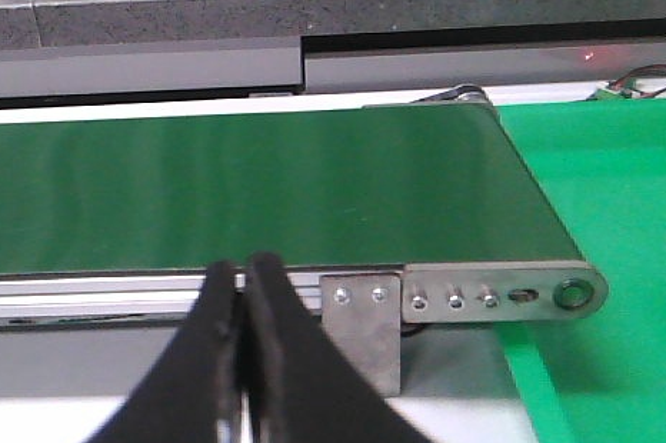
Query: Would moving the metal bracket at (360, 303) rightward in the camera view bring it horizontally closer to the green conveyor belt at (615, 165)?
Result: Yes.
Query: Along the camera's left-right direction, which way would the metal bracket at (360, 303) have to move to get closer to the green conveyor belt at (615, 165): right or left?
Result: Right.
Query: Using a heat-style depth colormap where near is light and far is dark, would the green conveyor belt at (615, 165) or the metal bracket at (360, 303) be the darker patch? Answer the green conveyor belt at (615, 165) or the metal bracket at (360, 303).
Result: The green conveyor belt.
